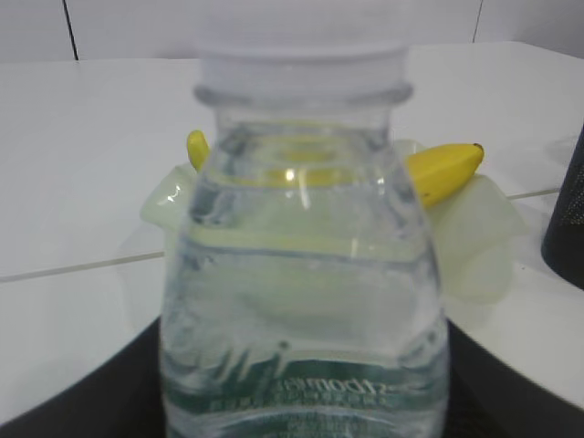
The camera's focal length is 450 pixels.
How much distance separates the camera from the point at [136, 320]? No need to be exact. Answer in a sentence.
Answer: Relative to the camera, the point at [136, 320] sits at a depth of 251mm.
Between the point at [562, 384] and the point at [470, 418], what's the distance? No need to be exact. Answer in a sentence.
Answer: The point at [470, 418] lies at a distance from the point at [562, 384] of about 197mm.
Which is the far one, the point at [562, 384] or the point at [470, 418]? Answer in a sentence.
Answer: Ranking the point at [562, 384] and the point at [470, 418] by depth, the farther comes out as the point at [562, 384].
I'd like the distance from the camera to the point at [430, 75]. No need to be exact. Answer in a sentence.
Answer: In this image, the depth of the point at [430, 75] is roughly 720mm.
